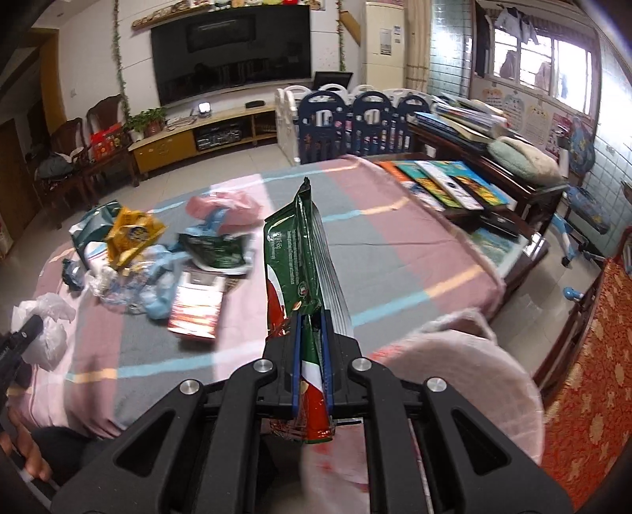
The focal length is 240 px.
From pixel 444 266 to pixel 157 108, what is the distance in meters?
2.582

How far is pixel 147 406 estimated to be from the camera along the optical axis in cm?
19.1

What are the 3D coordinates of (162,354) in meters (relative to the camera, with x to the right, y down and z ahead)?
(-0.188, 0.122, 0.245)

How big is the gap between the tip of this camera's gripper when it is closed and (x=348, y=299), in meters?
0.183

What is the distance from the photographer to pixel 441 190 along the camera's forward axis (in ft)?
1.510

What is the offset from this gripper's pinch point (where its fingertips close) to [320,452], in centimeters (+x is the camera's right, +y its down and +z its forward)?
(0.5, 13.9, 3.7)

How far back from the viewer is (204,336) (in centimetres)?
24.5

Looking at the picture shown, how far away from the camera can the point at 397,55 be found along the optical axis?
5.988ft

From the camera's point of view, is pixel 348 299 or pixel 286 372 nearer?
pixel 286 372

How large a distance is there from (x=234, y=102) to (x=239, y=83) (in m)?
0.227

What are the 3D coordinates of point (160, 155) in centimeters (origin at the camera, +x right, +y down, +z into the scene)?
(-141.1, -93.4, 179.8)

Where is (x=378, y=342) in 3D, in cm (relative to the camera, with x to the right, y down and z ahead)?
(7.5, 9.8, 25.8)

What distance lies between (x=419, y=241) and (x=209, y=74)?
2.587 m

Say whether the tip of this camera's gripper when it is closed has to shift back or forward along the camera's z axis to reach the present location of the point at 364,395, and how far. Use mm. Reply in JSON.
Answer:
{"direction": "back", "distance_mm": 65}

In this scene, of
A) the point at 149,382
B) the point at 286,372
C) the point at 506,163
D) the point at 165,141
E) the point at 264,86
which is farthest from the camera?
the point at 264,86

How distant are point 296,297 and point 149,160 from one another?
2.420 meters

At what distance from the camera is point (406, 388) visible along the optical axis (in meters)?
0.067

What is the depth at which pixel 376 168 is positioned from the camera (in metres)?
0.563

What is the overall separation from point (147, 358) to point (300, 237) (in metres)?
0.265

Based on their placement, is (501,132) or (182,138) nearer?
(501,132)

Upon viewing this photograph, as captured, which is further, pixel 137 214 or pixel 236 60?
pixel 236 60

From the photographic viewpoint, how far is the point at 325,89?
1.920 m

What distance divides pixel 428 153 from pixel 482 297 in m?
0.664

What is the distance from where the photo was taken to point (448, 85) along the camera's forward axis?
6.302 ft

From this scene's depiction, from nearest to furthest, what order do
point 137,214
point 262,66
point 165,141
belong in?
1. point 137,214
2. point 165,141
3. point 262,66

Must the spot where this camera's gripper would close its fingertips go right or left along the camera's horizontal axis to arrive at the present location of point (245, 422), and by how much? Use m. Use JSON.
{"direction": "left", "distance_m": 0.018}

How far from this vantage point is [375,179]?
540 millimetres
